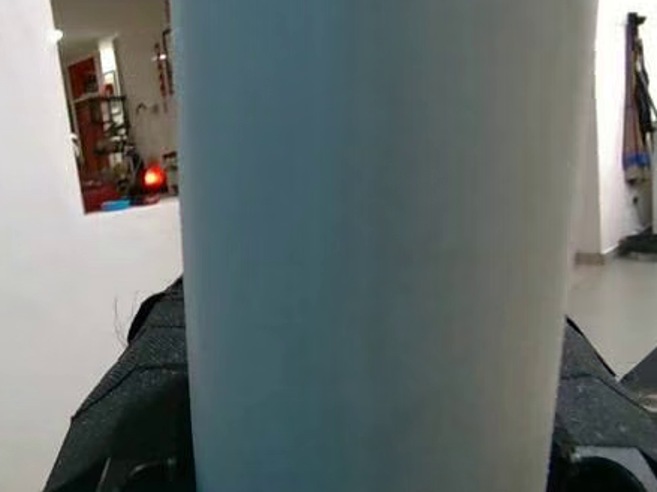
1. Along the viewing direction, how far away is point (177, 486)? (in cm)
I'd estimate 6.2cm.
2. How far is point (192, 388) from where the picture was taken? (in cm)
Its depth is about 6.2cm.
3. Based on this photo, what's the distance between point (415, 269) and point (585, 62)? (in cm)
It comes to 2.7cm.
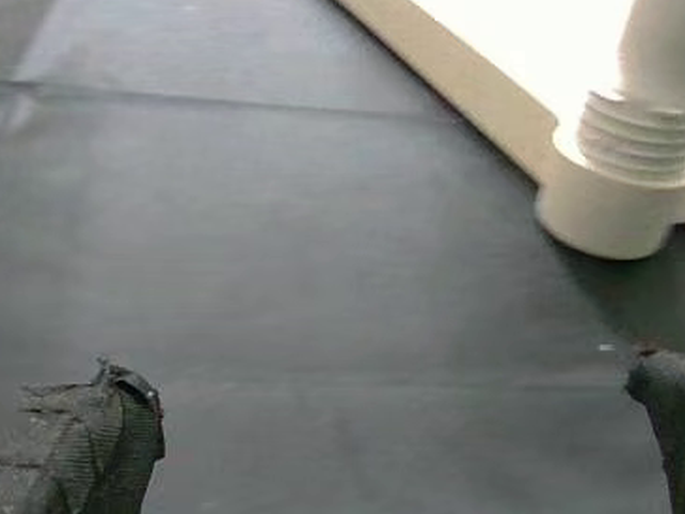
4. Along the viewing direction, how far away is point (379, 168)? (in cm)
I'd estimate 34.4cm.
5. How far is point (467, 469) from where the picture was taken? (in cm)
Its depth is about 20.1cm.
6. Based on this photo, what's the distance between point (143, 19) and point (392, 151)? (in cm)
It comes to 19.6cm.
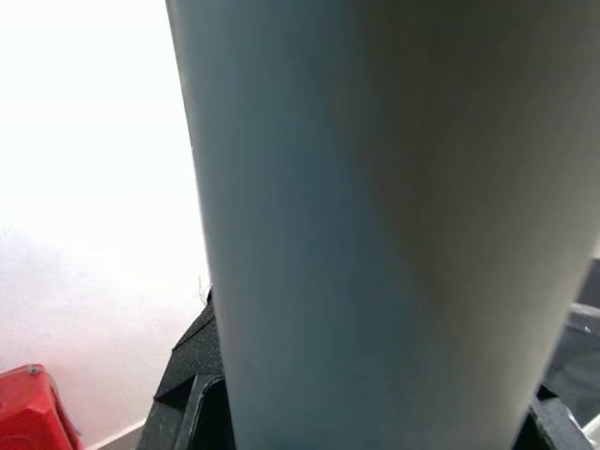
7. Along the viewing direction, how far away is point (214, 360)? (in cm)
I'd estimate 6.8cm.
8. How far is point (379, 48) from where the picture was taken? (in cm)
Its depth is about 3.7cm.
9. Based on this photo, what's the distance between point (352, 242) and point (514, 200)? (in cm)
It comes to 1.9cm.
